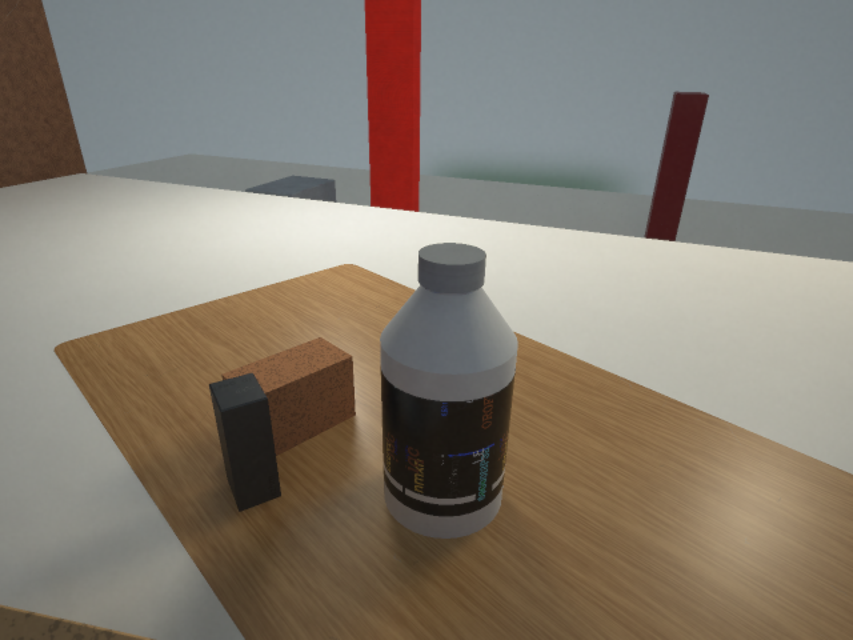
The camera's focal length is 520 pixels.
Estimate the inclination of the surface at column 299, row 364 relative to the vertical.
about 90°

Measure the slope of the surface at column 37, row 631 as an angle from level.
about 25°

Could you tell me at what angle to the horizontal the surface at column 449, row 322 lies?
about 54°

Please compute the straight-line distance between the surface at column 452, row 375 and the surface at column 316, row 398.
about 0.132 m

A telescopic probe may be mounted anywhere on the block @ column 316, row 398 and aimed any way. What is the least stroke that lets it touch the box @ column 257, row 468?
about 0.004 m

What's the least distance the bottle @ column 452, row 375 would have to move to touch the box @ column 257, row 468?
about 0.056 m

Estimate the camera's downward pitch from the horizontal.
about 26°

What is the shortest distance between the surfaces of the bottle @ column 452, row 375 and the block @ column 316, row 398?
about 0.056 m

